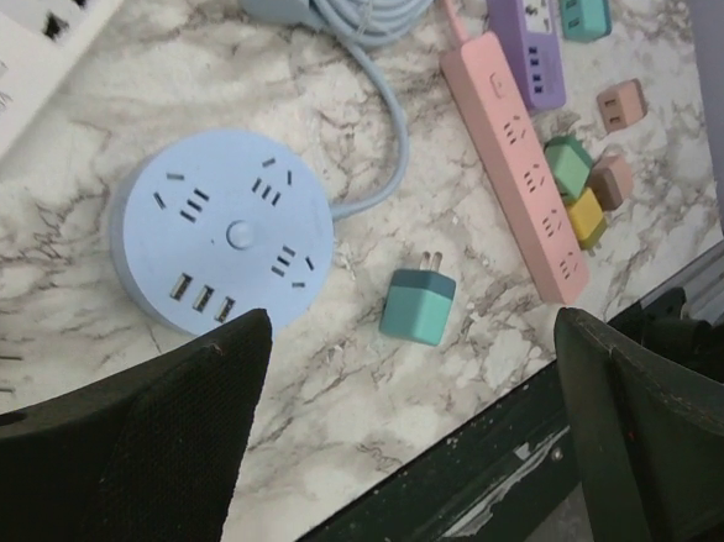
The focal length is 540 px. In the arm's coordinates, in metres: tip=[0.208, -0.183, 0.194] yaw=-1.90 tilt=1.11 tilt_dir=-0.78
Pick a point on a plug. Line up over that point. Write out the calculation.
Plug: at (420, 294)
Where the gripper would land: (195, 304)
Error right in the image: about 0.124 m
Error up in the image: about 0.004 m
Image right, in the arm's axes = (cos(yaw), sin(yaw)) = (cos(-1.90), sin(-1.90)) = (-0.323, -0.946)
Image up, in the arm's axes = (-sin(yaw), cos(yaw)) = (0.946, -0.323)
Move = error right * image right + error up * image up = 0.124 * (-0.323, -0.946) + 0.004 * (0.946, -0.323) = (-0.036, -0.119) m
Goal = tip + move = (0.208, -0.183) + (-0.036, -0.119) = (0.172, -0.302) m
Distance to move = sqrt((-0.036)^2 + (-0.119)^2) = 0.124 m
Already lined up (within 0.02 m)? 0.124 >= 0.02, so no
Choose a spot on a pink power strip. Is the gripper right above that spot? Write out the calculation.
Pink power strip: at (475, 67)
Where the gripper would land: (195, 304)
Error right in the image: about 0.179 m
Error up in the image: about 0.168 m
Image right, in the arm's axes = (cos(yaw), sin(yaw)) = (cos(-1.90), sin(-1.90)) = (-0.323, -0.946)
Image up, in the arm's axes = (-sin(yaw), cos(yaw)) = (0.946, -0.323)
Move = error right * image right + error up * image up = 0.179 * (-0.323, -0.946) + 0.168 * (0.946, -0.323) = (0.101, -0.224) m
Goal = tip + move = (0.208, -0.183) + (0.101, -0.224) = (0.309, -0.407) m
Distance to move = sqrt(0.101^2 + (-0.224)^2) = 0.246 m
Lined up (within 0.02 m)? 0.246 >= 0.02, so no
